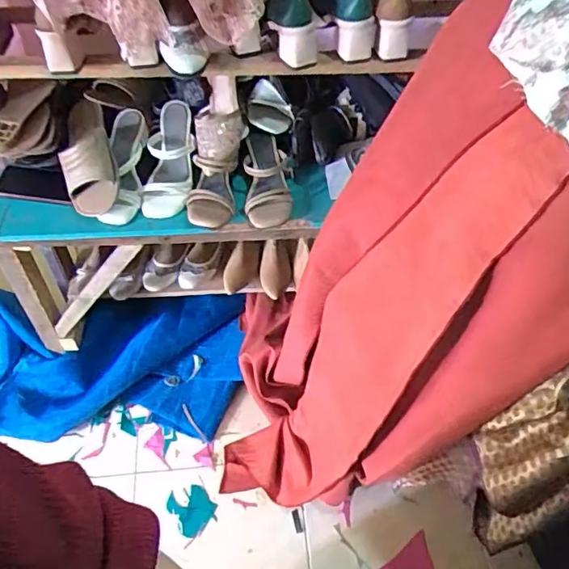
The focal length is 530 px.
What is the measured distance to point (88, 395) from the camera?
1320mm

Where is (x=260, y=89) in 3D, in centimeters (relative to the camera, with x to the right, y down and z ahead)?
(-4.4, -36.2, 98.3)

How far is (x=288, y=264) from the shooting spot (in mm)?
1282

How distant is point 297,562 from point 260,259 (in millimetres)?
693

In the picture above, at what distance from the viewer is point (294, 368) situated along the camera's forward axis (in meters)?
1.306

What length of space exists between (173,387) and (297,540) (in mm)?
471

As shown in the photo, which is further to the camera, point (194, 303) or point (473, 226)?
point (194, 303)

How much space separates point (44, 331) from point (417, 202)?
2.903 feet

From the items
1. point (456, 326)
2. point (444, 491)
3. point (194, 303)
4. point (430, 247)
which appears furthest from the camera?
point (194, 303)

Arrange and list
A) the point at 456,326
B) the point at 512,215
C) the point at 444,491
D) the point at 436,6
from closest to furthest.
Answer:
the point at 512,215 < the point at 456,326 < the point at 436,6 < the point at 444,491

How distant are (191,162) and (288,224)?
0.207 meters

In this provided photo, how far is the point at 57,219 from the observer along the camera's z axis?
0.954 metres

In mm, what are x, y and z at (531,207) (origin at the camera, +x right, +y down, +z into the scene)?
(281, -88, 602)

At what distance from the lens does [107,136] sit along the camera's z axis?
0.995 meters

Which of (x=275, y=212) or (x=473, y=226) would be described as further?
(x=275, y=212)

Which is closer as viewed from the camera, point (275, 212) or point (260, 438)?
point (275, 212)

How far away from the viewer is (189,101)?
973mm

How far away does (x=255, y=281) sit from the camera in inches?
52.01

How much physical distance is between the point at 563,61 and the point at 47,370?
4.079 ft

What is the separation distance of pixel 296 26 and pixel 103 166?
415 millimetres

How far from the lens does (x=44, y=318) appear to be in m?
1.177

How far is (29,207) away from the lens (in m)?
0.968

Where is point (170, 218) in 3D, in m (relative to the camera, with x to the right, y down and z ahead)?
(-0.208, -0.120, 0.963)
